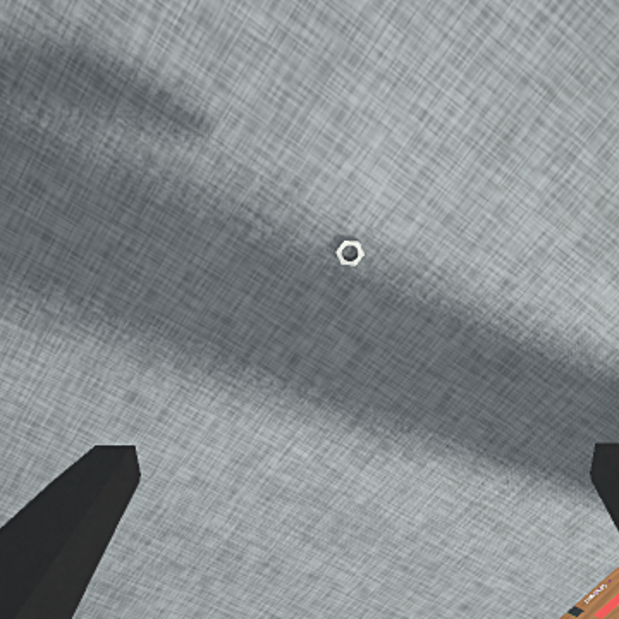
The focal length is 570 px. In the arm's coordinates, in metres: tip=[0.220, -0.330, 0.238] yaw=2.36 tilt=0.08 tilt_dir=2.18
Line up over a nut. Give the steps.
Nut: at (349, 243)
Going straight down, the gripper lands at: (332, 226)
Error right in the image ~ 0.008 m
Error up in the image ~ -0.007 m
Image right, in the arm's axes = (cos(yaw), sin(yaw)) = (cos(2.36), sin(2.36)) = (-0.710, 0.704)
Image up, in the arm's axes = (-sin(yaw), cos(yaw)) = (-0.704, -0.710)
Move = error right * image right + error up * image up = 0.008 * (-0.710, 0.704) + (-0.007) * (-0.704, -0.710) = (-0.001, 0.011) m
Target = tip + move = (0.220, -0.330) + (-0.001, 0.011) = (0.219, -0.319) m
Distance to move = sqrt((-0.001)**2 + 0.011**2) = 0.011 m
Lined up to begin with (within 0.02 m)? 0.011 < 0.02, so yes
